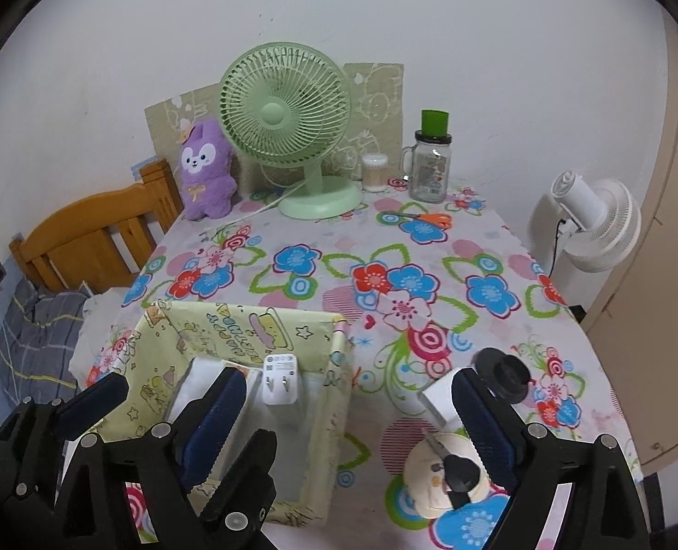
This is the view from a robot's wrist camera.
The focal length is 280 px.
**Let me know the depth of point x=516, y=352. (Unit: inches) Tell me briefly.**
From where the picture was taken, point x=516, y=352 is about 10.8 inches away.

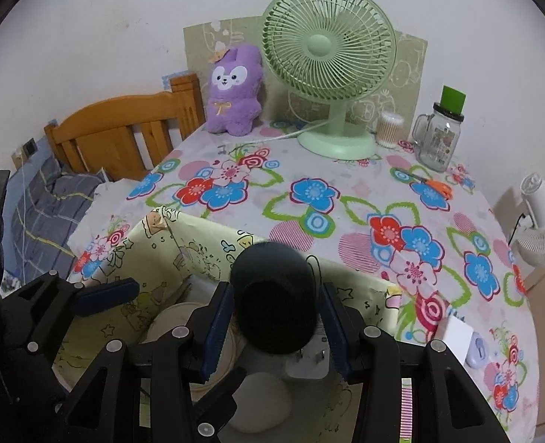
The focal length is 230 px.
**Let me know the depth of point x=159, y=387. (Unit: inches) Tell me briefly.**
From where the picture was taken, point x=159, y=387 is about 1.9 inches away.

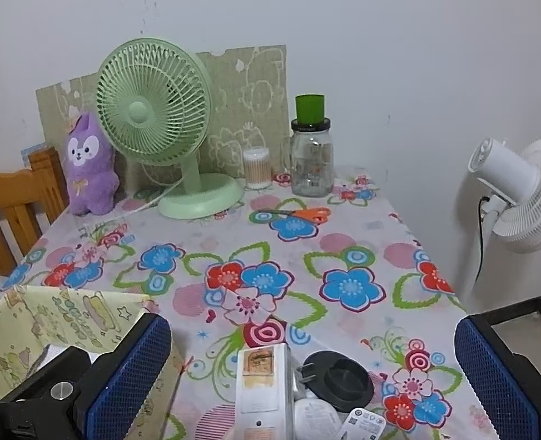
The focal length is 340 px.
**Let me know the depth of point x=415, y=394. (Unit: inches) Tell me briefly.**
From where the picture was taken, point x=415, y=394 is about 10.6 inches away.

